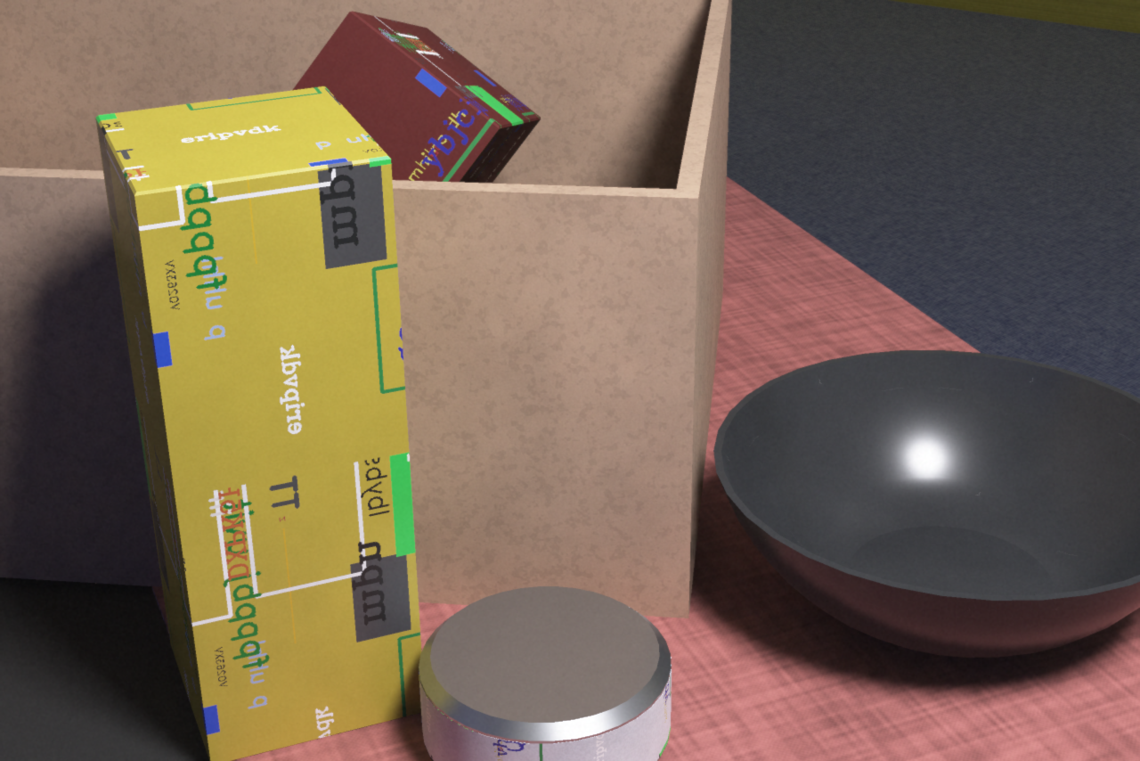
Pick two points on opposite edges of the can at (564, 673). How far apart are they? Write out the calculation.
Actual size: about 8.4 cm
Endpoints: (419, 673), (671, 673)
Size in the image = 671 - 419 = 252 px
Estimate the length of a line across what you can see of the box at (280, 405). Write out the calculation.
Actual size: about 21.8 cm
Endpoints: (237, 97), (327, 736)
Size in the image = sqrt((327 - 237)^2 + (736 - 97)^2) = 645 px
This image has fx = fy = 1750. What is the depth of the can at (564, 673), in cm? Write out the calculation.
Depth = focal length * actual size / size in the image = 1750 * 8.4 / 252 = 58.3 cm
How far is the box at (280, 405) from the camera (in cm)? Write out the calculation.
Depth = focal length * actual size / size in the image = 1750 * 21.8 / 645 = 59.1 cm
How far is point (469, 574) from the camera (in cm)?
66.5
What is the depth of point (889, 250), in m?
2.624
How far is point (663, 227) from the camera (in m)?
0.591
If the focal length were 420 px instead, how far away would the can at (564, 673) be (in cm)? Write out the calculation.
Depth = focal length * actual size / size in the image = 420 * 8.4 / 252 = 14.0 cm
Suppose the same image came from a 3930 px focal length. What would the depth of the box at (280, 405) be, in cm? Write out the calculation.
Depth = focal length * actual size / size in the image = 3930 * 21.8 / 645 = 132.8 cm
